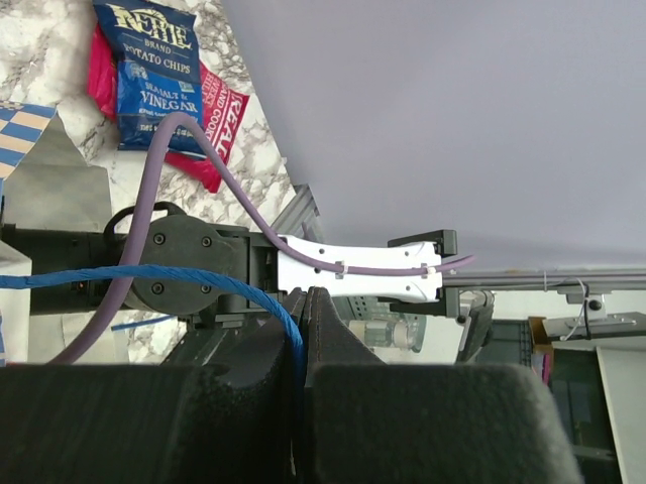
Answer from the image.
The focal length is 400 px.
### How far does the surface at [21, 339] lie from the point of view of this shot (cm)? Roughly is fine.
18 cm.

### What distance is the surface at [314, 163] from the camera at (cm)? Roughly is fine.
93 cm.

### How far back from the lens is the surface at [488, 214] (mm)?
849 mm.

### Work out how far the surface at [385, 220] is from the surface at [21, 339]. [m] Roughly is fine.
0.83 m.

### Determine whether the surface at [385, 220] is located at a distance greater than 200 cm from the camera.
No.

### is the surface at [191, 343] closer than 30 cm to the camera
No.

